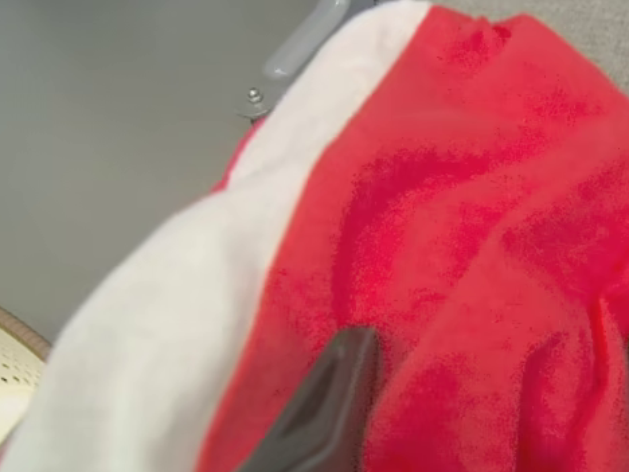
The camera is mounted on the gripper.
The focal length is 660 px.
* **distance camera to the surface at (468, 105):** 14 centimetres
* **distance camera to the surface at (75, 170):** 87 centimetres
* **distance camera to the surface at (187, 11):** 100 centimetres
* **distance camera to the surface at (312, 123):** 15 centimetres
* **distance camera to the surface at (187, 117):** 86 centimetres
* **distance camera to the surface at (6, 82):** 102 centimetres
